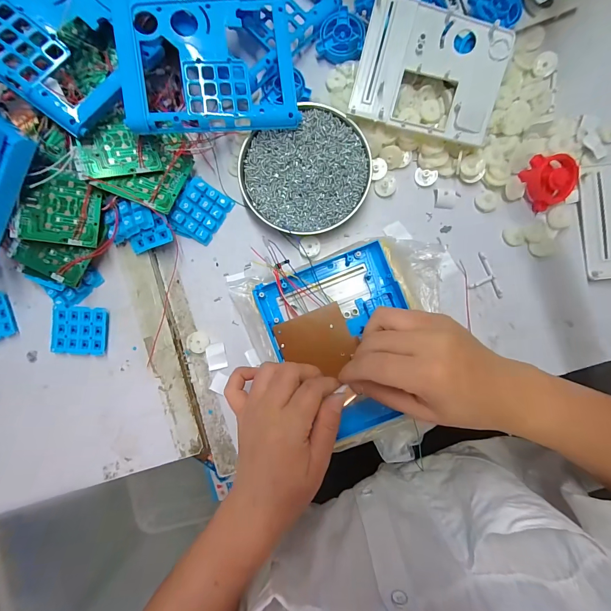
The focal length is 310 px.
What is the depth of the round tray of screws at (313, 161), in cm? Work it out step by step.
Edges: (237, 168), (371, 168)
Actual size ≈ 14.4 cm
Size in pixels = 371 − 237 = 134 px
Depth = focal length × actual size ÷ size in pixels = 310 × 14.4 ÷ 134 = 33.3 cm
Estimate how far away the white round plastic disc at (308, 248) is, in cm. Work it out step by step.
Edges: (298, 247), (320, 247)
Actual size ≈ 2.4 cm
Size in pixels = 320 − 298 = 22 px
Depth = focal length × actual size ÷ size in pixels = 310 × 2.4 ÷ 22 = 33.8 cm
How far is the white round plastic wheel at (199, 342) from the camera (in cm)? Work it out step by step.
Edges: (186, 342), (209, 342)
Actual size ≈ 2.6 cm
Size in pixels = 209 − 186 = 23 px
Depth = focal length × actual size ÷ size in pixels = 310 × 2.6 ÷ 23 = 35.0 cm
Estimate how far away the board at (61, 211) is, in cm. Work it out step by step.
Edges: (12, 218), (100, 218)
Actual size ≈ 8.6 cm
Size in pixels = 100 − 12 = 88 px
Depth = focal length × actual size ÷ size in pixels = 310 × 8.6 ÷ 88 = 30.3 cm
